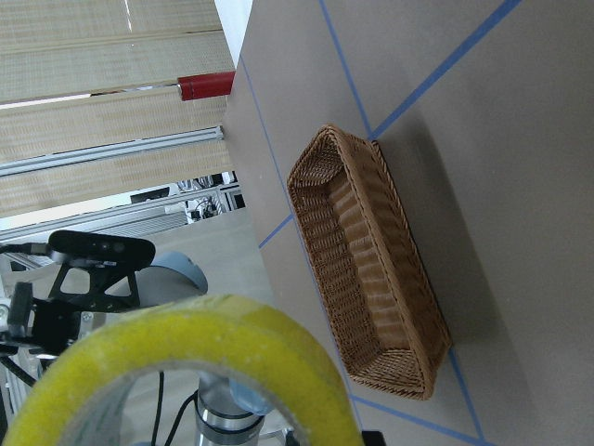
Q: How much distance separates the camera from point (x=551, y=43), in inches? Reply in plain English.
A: Relative to the camera, point (x=551, y=43) sits at a depth of 12.9 inches.
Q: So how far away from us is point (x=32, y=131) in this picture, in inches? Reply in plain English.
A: In this image, the depth of point (x=32, y=131) is roughly 64.5 inches.
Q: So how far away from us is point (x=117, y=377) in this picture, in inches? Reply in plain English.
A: From the lens, point (x=117, y=377) is about 4.1 inches away.
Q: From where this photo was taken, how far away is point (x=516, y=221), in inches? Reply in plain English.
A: The camera depth at point (x=516, y=221) is 16.4 inches.
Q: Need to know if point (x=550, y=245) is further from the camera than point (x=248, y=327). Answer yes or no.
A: yes
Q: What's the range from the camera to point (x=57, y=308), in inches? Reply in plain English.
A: The camera sees point (x=57, y=308) at a depth of 14.3 inches.
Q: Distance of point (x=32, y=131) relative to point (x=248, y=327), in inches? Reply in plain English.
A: The distance separating point (x=248, y=327) and point (x=32, y=131) is roughly 73.6 inches.
